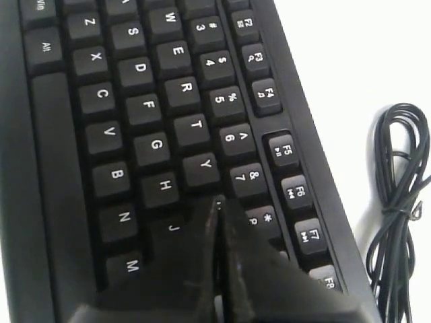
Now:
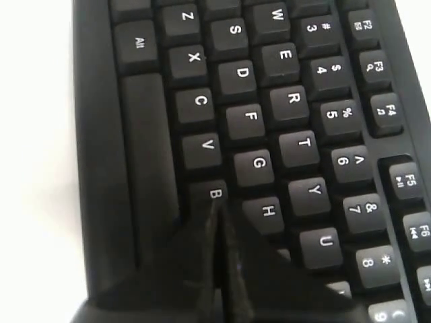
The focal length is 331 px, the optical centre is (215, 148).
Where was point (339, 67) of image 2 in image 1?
[224, 59]
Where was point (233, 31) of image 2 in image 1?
[131, 32]
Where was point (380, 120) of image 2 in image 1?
[261, 102]
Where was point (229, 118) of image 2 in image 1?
[129, 107]
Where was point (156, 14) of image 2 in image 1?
[62, 21]
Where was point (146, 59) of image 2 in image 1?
[52, 60]
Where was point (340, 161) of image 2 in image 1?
[227, 138]
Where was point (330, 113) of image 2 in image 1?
[218, 98]
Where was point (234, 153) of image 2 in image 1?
[133, 138]
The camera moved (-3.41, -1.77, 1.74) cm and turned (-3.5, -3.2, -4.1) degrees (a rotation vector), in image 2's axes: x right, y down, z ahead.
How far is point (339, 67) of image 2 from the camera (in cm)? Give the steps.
Same point in image 1: (224, 59)
Lens distortion: small
Without the rotation = (224, 59) rotated by (3.5, 3.2, 4.1) degrees = (250, 38)
Parallax in x = 250 - 339 = -89 px
Pixels from centre = 250 - 215 = 35 px
Depth = (focal length * move right - pixels from centre * move ahead) / parallax = (331 * (-3.41) - 35 * 1.74) / (-89) = (-1128.71 - 60.9) / (-89) = -1189.61 / (-89) = 13.4 cm
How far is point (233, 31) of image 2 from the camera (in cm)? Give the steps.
Same point in image 1: (131, 32)
Lens distortion: small
Without the rotation = (131, 32) rotated by (3.5, 3.2, 4.1) degrees = (158, 5)
Parallax in x = 158 - 233 = -75 px
Pixels from centre = 158 - 215 = -57 px
Depth = (focal length * move right - pixels from centre * move ahead) / parallax = (331 * (-3.41) - (-57) * 1.74) / (-75) = (-1128.71 - (-99.18)) / (-75) = -1029.53 / (-75) = 13.7 cm
